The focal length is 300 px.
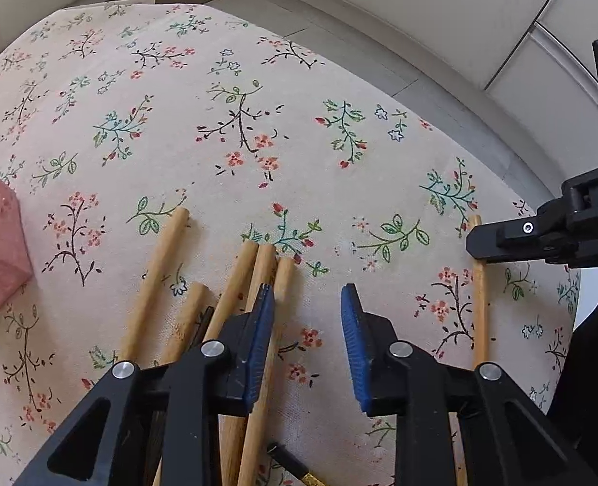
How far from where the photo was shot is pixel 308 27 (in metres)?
0.608

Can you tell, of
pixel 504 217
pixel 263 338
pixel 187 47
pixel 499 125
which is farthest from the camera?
pixel 499 125

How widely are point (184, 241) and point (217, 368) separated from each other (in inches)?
3.20

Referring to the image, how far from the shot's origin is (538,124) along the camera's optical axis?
0.425 meters

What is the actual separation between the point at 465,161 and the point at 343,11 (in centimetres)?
67.9

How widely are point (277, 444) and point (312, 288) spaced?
0.254ft

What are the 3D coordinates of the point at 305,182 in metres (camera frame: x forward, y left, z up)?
(0.158, -0.003, 0.033)

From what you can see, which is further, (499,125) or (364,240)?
(499,125)

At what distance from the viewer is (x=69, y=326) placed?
0.385ft

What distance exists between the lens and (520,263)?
0.157 metres

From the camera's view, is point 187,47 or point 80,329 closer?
point 80,329

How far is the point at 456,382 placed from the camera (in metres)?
0.065

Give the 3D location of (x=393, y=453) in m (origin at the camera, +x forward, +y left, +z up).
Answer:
(0.116, -0.045, -0.106)

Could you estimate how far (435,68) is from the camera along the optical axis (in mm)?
547

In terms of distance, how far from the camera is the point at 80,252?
0.428 feet

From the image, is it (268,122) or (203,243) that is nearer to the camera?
(203,243)

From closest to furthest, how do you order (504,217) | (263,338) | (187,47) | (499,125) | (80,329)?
(263,338) → (80,329) → (504,217) → (187,47) → (499,125)

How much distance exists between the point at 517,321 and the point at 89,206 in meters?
0.264

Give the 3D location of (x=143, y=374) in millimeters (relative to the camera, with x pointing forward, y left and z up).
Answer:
(71, 44, -38)

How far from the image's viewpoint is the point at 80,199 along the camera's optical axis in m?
0.139

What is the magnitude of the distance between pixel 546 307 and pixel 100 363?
26.9 cm

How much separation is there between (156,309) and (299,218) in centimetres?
8.4

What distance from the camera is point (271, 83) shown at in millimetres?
180
